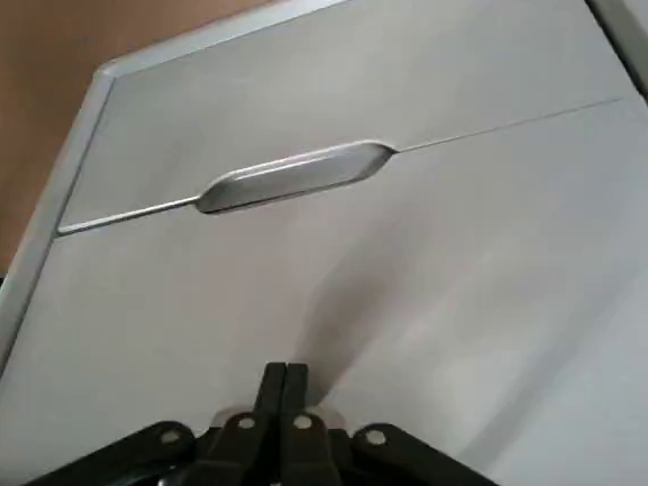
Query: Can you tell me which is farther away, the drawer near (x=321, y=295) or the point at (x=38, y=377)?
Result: the point at (x=38, y=377)
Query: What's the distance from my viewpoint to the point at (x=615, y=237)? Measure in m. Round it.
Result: about 0.15 metres
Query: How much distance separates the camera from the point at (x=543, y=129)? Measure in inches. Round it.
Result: about 7 inches
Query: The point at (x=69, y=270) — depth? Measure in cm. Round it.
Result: about 25 centimetres
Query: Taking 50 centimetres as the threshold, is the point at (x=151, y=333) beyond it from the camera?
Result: no
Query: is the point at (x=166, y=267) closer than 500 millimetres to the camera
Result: yes
